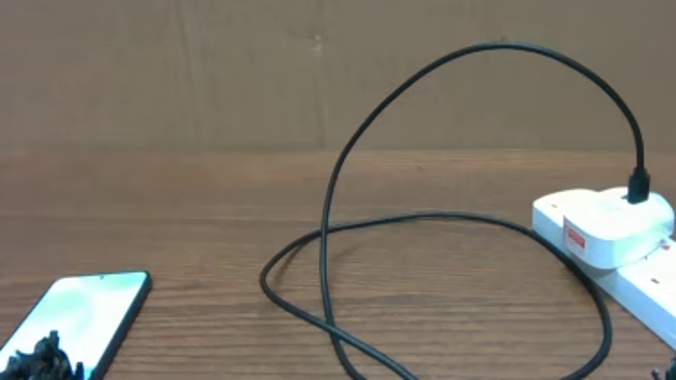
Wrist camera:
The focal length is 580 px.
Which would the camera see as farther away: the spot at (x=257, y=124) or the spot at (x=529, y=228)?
The spot at (x=257, y=124).

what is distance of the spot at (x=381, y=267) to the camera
Approx. 441 millimeters.

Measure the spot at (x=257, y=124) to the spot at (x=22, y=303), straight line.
Approx. 302 millimeters.

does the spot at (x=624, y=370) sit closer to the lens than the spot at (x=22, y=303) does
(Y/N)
Y.

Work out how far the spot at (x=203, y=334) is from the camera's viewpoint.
Approx. 396 millimeters.

